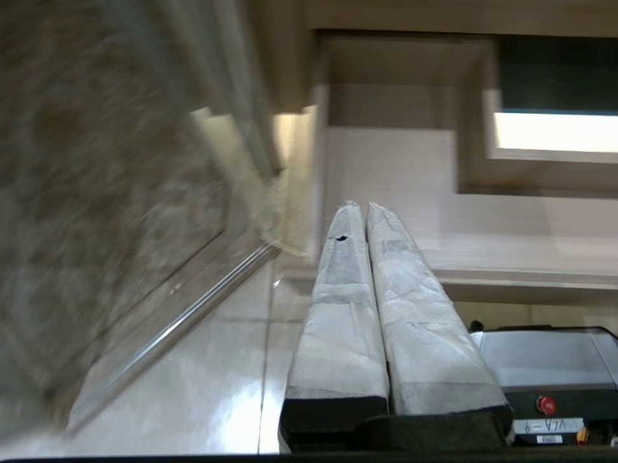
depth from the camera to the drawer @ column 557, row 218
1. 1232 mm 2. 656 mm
2.
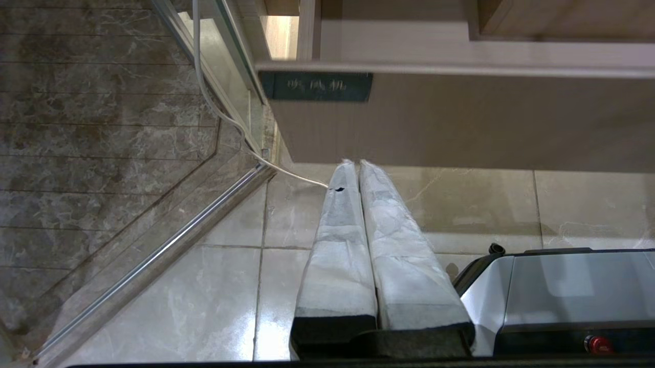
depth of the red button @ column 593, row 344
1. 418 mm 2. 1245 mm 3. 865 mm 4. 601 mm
1.
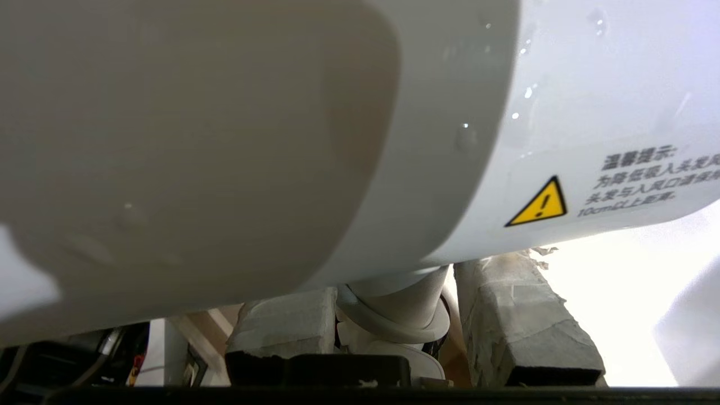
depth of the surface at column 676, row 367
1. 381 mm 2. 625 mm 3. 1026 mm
1.
